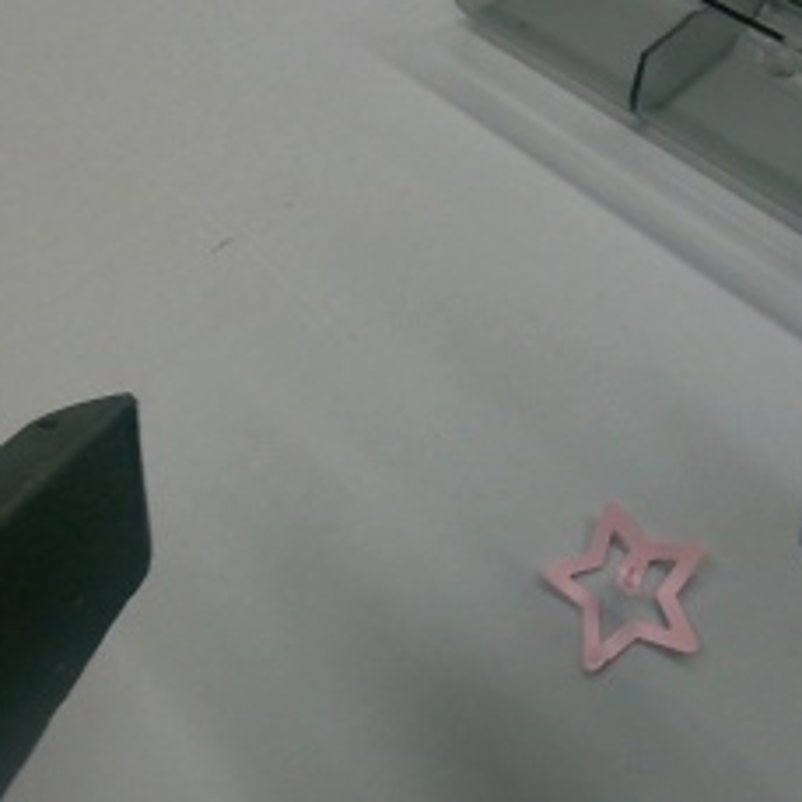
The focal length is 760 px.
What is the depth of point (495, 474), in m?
0.154
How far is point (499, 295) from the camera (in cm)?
17.5
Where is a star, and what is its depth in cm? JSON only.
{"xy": [674, 635], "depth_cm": 13.7}
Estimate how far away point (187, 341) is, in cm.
17.3
